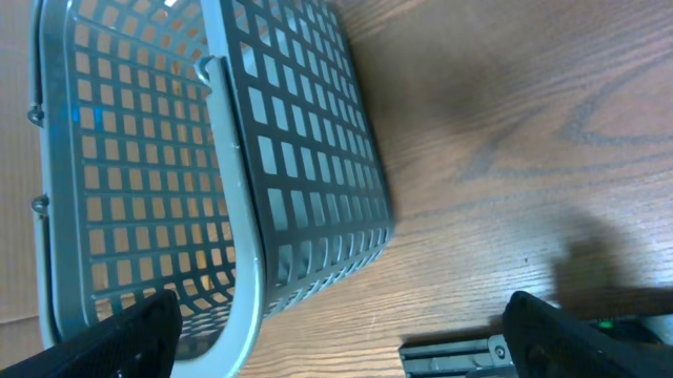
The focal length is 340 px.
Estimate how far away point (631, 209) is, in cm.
29.7
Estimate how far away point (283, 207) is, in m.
0.198
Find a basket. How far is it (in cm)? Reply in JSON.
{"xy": [216, 198], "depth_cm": 43.5}
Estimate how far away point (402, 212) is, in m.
0.412
